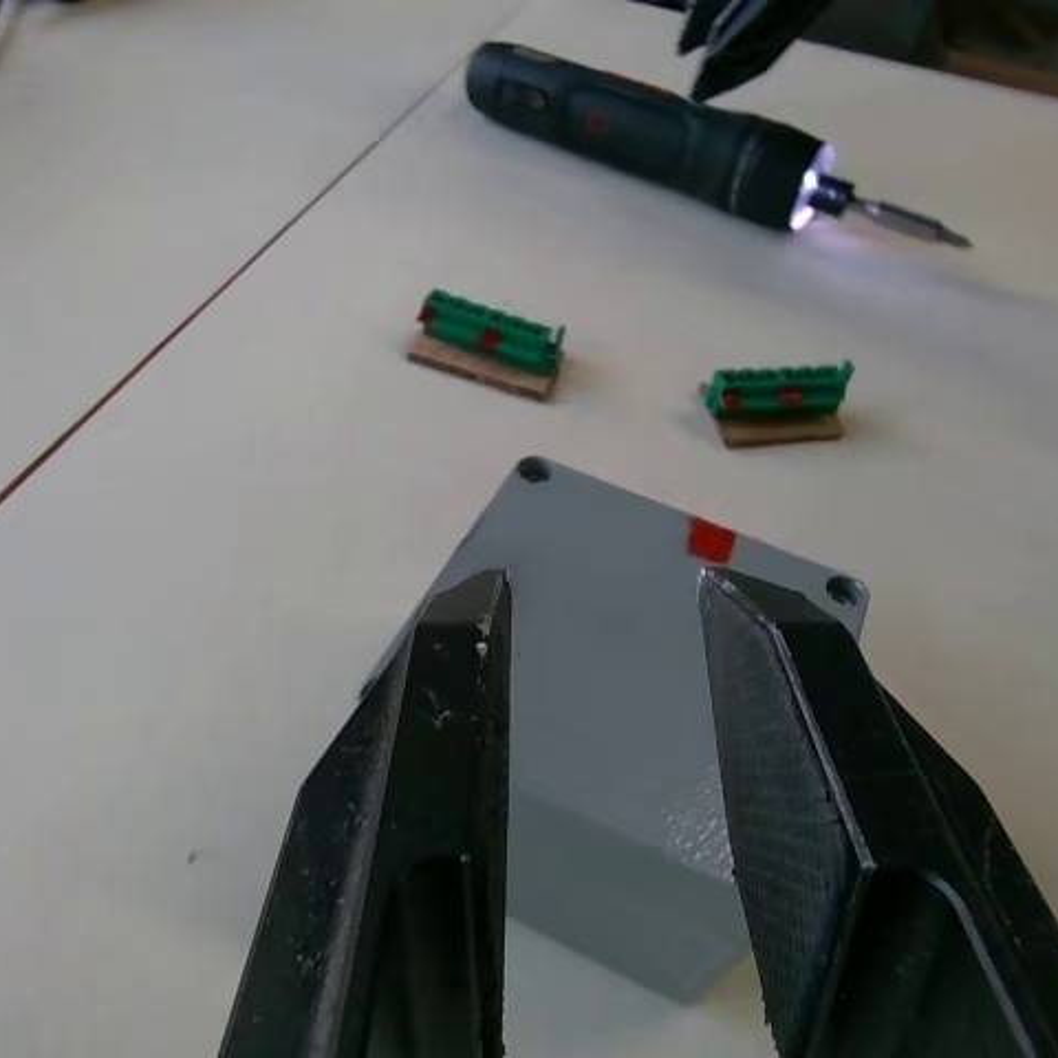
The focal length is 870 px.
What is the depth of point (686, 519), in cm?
17.9
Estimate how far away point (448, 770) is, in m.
0.063
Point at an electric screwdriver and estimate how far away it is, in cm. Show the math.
Pixel: (763, 170)
Endpoints: (473, 58), (962, 248)
Apparent size = √((962 − 473)² + (248 − 58)²) = 525 px
Actual size ≈ 24.0 cm
Distance from the camera = focal length × actual size ÷ apparent size = 870 × 24.0 ÷ 525 = 39.8 cm
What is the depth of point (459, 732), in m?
0.065
